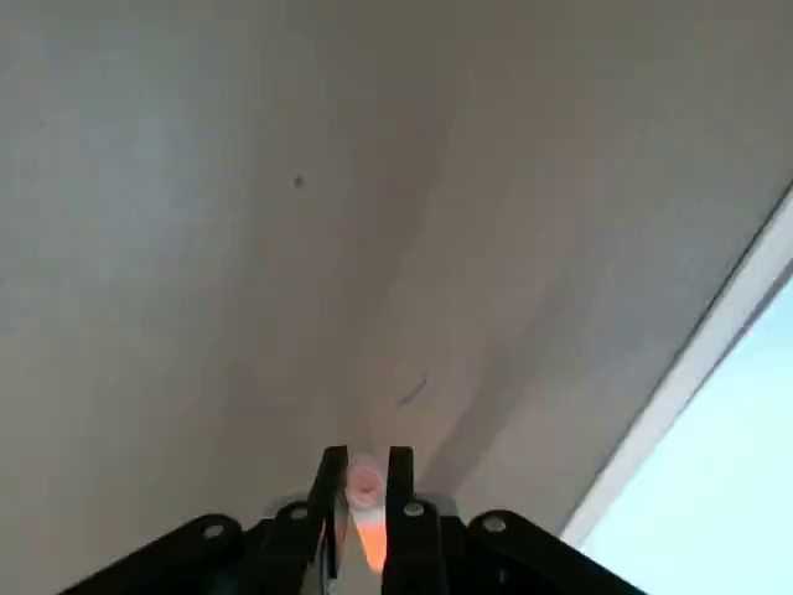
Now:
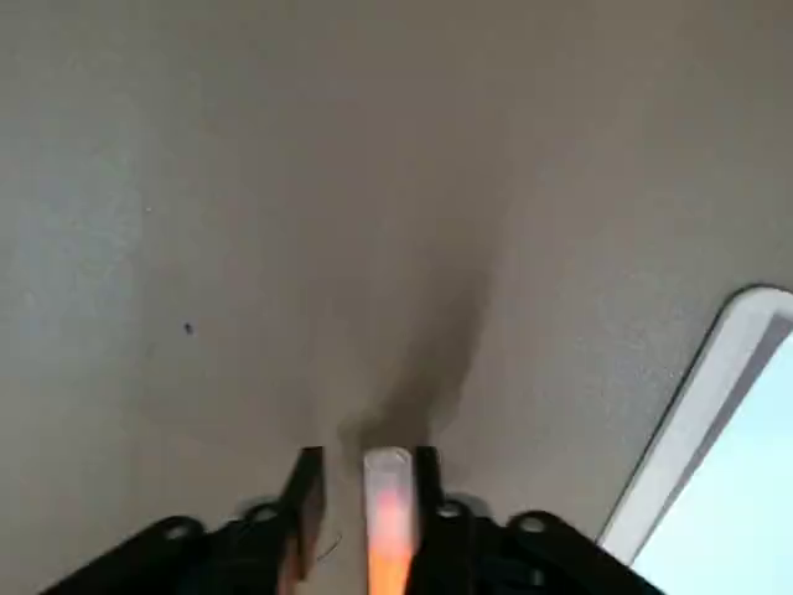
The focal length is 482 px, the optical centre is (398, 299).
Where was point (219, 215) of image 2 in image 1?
[333, 73]
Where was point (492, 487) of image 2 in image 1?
[567, 335]
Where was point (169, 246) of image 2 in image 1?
[283, 105]
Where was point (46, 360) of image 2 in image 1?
[166, 219]
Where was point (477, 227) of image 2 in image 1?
[578, 81]
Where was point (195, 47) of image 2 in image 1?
out of view
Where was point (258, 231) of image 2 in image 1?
[369, 88]
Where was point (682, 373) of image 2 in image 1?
[757, 225]
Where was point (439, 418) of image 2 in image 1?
[524, 270]
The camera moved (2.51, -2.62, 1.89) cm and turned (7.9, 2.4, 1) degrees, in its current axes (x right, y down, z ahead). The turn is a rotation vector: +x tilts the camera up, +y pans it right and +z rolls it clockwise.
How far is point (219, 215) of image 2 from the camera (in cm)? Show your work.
In image 1: (333, 73)
Lens distortion: small
With the camera's turn undone = (333, 73) rotated by (-7.9, -2.4, -1) degrees = (313, 150)
Parallax in x = 313 − 219 = 94 px
Pixels from centre = 313 − 398 = -85 px
Depth = (focal length × move right − pixels from centre × move ahead) / parallax = (482 × 2.51 − (-85) × 1.89) / 94 = (1209.82 − (-160.65)) / 94 = 1370.47 / 94 = 14.6 cm
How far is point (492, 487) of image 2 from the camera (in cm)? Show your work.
In image 1: (567, 335)
Lens distortion: small
With the camera's turn undone = (567, 335) rotated by (-7.9, -2.4, -1) degrees = (549, 399)
Parallax in y = 399 − 487 = -88 px
Pixels from centre = 399 − 299 = 100 px
Depth = (focal length × move down − pixels from centre × move ahead) / parallax = (482 × (-2.62) − 100 × 1.89) / (-88) = (-1262.84 − 189) / (-88) = -1451.84 / (-88) = 16.5 cm
